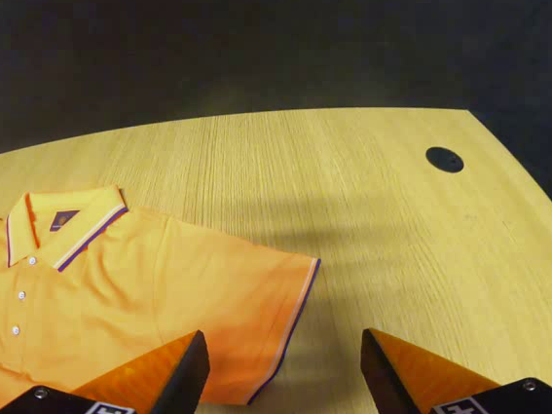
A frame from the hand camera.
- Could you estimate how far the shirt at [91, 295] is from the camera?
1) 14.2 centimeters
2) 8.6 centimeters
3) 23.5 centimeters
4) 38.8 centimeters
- 3)
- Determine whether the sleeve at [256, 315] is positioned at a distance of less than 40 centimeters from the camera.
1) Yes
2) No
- 1)
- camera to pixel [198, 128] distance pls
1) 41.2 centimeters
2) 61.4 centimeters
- 1)
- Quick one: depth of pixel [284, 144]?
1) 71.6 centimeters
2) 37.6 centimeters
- 2)
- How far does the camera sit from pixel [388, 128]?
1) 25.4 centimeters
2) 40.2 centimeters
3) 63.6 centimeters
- 2)
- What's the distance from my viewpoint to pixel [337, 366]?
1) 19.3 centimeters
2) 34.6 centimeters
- 1)
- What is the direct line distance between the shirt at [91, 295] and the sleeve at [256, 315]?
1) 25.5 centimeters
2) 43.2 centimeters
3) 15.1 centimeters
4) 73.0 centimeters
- 3)
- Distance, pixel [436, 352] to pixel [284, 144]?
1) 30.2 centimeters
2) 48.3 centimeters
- 1)
